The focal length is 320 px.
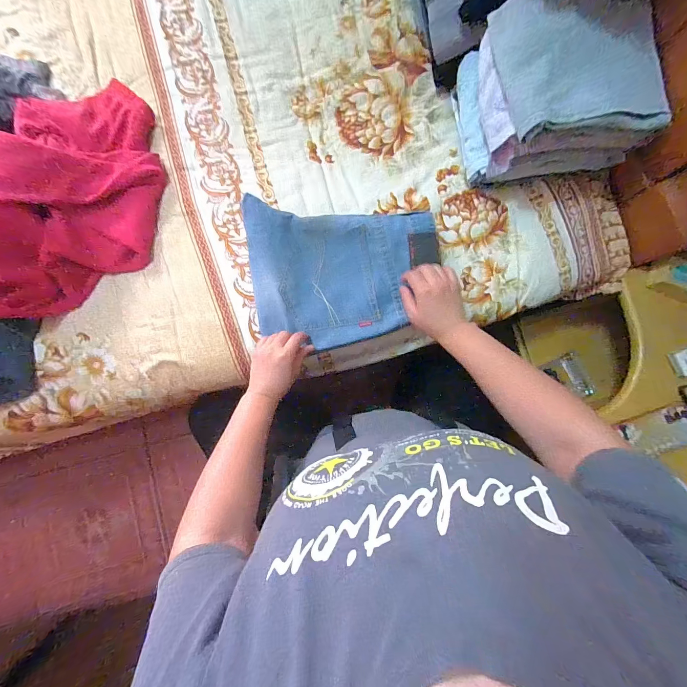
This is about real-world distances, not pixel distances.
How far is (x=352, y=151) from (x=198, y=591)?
0.683m

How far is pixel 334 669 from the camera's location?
0.179 m

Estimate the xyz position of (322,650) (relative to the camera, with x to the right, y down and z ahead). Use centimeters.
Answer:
(-1.2, 18.0, 18.7)

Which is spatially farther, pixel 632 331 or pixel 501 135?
pixel 632 331

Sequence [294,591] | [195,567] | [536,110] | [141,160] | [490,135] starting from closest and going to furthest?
[294,591] < [195,567] < [536,110] < [490,135] < [141,160]

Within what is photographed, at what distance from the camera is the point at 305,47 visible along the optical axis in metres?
0.623

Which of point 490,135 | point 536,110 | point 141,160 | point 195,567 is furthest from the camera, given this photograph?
point 141,160

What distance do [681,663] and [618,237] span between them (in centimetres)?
67.3

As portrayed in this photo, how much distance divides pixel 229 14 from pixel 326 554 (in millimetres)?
900

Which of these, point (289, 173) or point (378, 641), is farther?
point (289, 173)

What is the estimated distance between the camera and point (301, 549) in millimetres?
238

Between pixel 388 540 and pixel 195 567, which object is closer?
pixel 388 540

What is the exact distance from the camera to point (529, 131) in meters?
0.438

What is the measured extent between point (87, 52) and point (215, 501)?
0.845 meters

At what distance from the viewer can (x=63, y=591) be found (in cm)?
96.5

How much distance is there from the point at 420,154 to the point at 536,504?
60.9 cm

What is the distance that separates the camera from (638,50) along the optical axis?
47.7cm

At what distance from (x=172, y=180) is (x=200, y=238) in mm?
123

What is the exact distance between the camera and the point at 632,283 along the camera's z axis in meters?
0.617

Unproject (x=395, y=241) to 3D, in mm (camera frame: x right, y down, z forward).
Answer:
(88, -172, 538)

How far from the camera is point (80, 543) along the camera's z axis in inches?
39.89

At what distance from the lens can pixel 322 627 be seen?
19.7 cm

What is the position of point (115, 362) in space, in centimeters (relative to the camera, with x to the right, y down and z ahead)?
(-39.0, 3.2, 54.5)
